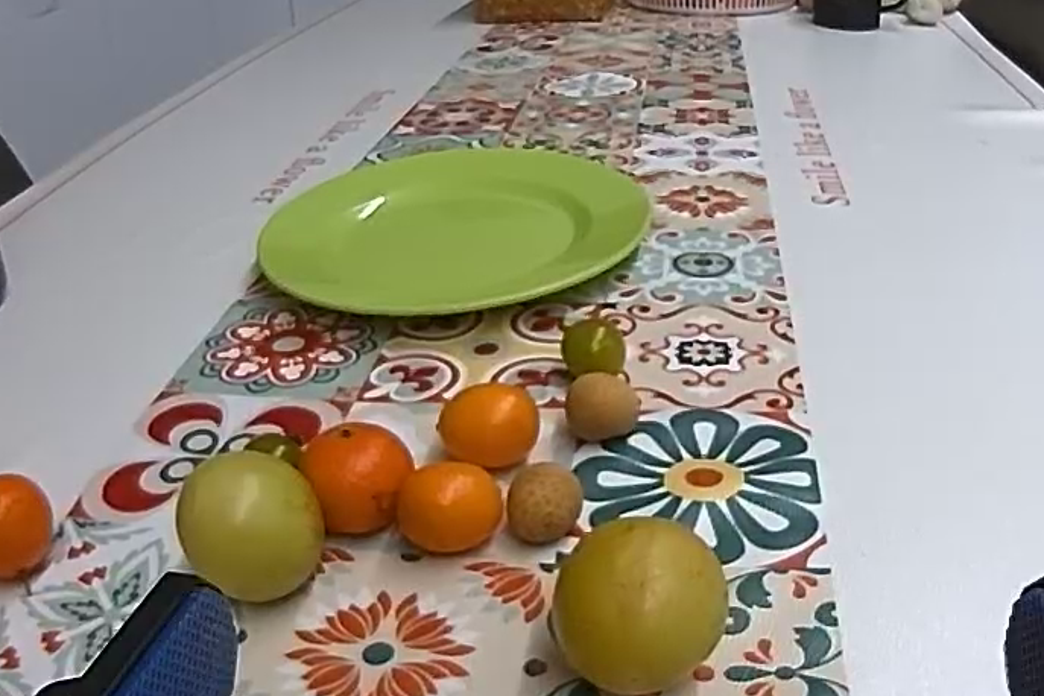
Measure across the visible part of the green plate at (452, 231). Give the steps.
Physical size ~ 21.8 cm
Edge pixels: (259, 256), (648, 204)
Apparent size = sqrt((648 - 259)**2 + (256 - 204)**2) = 392 px
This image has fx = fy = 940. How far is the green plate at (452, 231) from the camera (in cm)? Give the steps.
Depth = focal length * physical size / apparent size = 940 * 21.8 / 392 = 52.3 cm
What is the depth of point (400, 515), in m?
0.304
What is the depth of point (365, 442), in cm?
31.4
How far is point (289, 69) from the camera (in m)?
0.966
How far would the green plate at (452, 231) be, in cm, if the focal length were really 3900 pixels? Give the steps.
Depth = focal length * physical size / apparent size = 3900 * 21.8 / 392 = 216.9 cm
